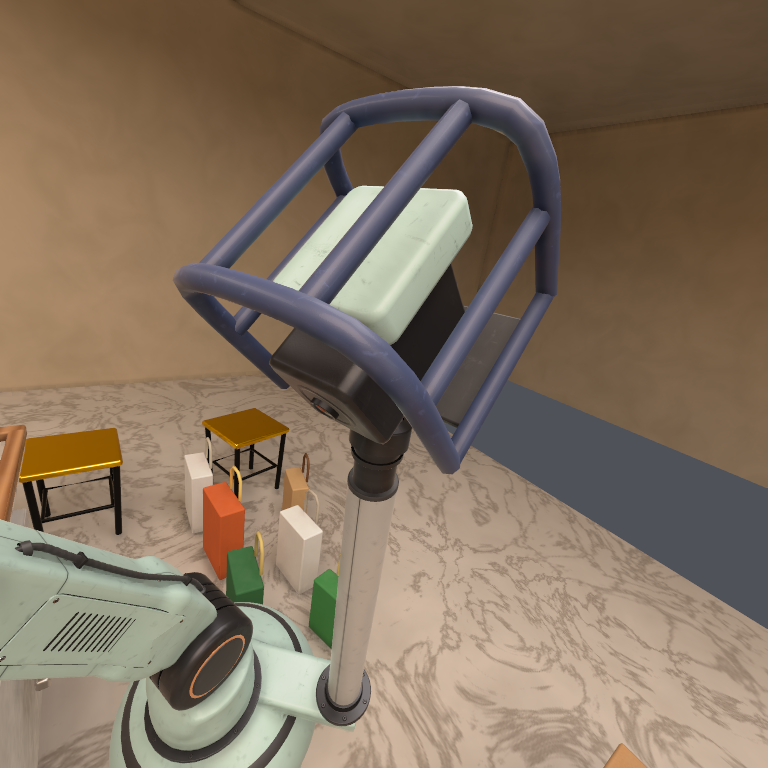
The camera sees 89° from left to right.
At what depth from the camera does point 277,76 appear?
3.46 m

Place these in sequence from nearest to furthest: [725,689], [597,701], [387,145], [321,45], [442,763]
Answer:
[442,763]
[597,701]
[725,689]
[321,45]
[387,145]

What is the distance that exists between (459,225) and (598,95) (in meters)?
4.78

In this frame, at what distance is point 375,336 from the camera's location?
17.3 cm

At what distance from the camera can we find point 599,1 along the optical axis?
246.3cm

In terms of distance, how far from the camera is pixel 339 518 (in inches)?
90.22

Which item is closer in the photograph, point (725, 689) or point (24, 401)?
point (725, 689)

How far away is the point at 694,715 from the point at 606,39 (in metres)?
4.06

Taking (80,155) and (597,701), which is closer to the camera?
(597,701)

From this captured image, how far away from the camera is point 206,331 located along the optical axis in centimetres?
385.9

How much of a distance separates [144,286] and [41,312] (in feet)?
2.48

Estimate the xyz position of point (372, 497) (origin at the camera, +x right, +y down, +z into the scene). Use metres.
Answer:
(-0.011, 0.109, 0.373)

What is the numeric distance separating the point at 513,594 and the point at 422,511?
0.70 m

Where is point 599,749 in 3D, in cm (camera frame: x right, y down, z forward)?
(75.7, 128.3, 136.1)

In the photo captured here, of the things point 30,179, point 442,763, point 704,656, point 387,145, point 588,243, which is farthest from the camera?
point 588,243

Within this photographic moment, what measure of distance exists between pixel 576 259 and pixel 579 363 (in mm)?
1276

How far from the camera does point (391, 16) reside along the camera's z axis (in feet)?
9.75

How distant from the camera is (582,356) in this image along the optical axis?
4791 millimetres

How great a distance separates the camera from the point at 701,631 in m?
1.91

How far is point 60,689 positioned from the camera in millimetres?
1289

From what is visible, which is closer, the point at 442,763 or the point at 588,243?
the point at 442,763

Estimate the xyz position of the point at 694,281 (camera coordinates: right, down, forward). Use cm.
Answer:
(308.9, -102.0, 385.4)

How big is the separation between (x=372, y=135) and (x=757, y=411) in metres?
4.64
